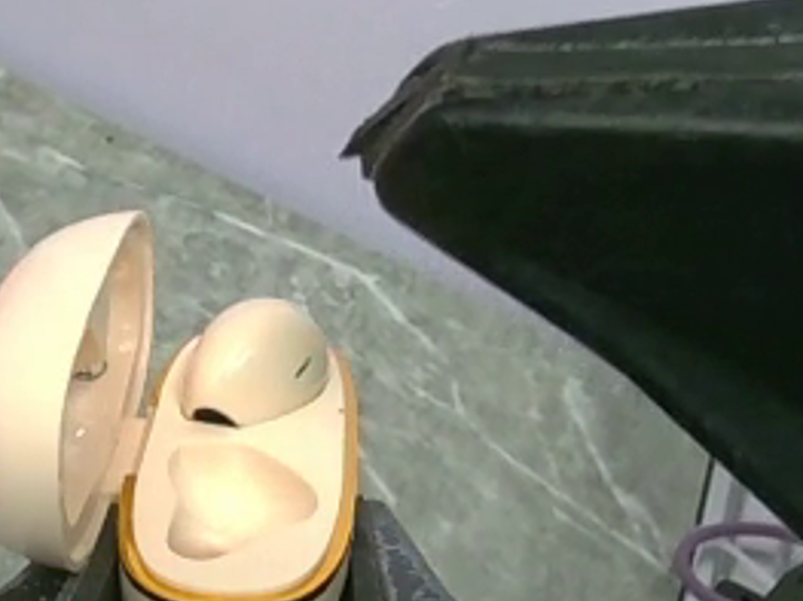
breadth of the earbud at (257, 364) ... 1.5 centimetres
the beige charging case at (236, 517) distance to camera ... 11.7 centimetres
closest to lens, the lid at (47, 385) or the earbud at (257, 364) ... the lid
